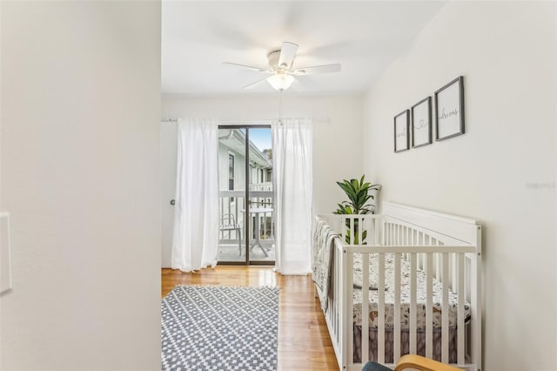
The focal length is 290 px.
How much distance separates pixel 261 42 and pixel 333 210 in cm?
230

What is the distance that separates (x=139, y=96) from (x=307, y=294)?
2698mm

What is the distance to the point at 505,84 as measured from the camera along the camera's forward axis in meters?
1.40

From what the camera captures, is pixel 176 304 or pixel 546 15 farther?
pixel 176 304

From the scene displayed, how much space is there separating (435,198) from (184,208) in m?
2.93

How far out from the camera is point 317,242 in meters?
2.45

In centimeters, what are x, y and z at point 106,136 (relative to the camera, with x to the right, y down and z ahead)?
(-41, -12, 68)

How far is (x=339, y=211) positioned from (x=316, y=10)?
2036 millimetres

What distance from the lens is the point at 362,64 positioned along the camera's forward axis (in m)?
2.84

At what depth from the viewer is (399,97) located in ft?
8.87

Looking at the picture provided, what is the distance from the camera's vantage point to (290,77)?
8.71 ft

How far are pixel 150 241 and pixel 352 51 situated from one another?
2.42 metres

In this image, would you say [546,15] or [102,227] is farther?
[546,15]

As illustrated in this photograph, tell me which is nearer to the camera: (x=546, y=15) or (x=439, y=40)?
(x=546, y=15)

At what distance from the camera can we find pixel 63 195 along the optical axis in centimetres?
54

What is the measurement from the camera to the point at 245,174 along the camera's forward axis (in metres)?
3.99

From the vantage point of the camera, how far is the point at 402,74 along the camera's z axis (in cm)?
261

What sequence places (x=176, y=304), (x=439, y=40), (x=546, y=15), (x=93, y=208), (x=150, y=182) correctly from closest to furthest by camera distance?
1. (x=93, y=208)
2. (x=150, y=182)
3. (x=546, y=15)
4. (x=439, y=40)
5. (x=176, y=304)

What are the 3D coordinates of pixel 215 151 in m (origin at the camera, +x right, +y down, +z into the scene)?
(-0.84, -0.46, 3.79)

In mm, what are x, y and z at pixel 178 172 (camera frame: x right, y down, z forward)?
(-1315, -167, 3764)

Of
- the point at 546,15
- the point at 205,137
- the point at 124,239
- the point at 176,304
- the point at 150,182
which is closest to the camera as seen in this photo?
the point at 124,239

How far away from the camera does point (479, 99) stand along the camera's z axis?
5.18 feet

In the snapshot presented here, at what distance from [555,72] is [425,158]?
1135 millimetres
